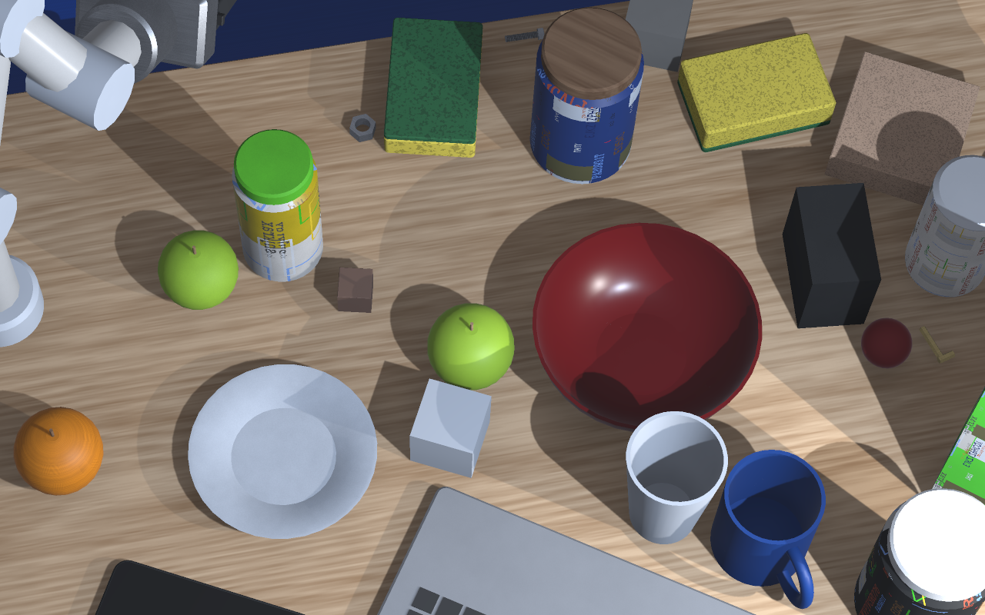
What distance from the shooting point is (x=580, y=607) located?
173.7 centimetres

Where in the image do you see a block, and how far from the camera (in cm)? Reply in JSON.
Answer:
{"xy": [831, 255], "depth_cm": 179.7}

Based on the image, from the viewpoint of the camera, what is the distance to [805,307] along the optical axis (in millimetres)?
1821

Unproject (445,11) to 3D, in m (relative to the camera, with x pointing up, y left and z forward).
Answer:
(0.282, 0.044, 2.215)

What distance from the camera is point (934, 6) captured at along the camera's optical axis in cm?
199.4

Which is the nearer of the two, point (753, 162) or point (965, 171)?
point (965, 171)

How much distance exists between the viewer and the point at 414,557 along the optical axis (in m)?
1.750

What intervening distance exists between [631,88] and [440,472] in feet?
1.084

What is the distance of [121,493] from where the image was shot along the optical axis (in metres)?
1.779

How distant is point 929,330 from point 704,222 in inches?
7.87

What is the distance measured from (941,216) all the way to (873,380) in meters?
0.148

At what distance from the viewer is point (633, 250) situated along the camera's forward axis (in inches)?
72.67

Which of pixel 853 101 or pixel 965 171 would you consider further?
pixel 853 101

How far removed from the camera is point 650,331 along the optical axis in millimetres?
1847

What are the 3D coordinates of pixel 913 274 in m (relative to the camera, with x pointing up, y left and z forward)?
(0.027, -0.337, 1.867)

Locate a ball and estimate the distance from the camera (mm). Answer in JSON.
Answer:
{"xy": [886, 343], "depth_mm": 1811}

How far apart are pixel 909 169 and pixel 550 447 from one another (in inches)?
14.73

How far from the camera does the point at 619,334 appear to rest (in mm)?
1845

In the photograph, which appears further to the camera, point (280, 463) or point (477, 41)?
point (477, 41)
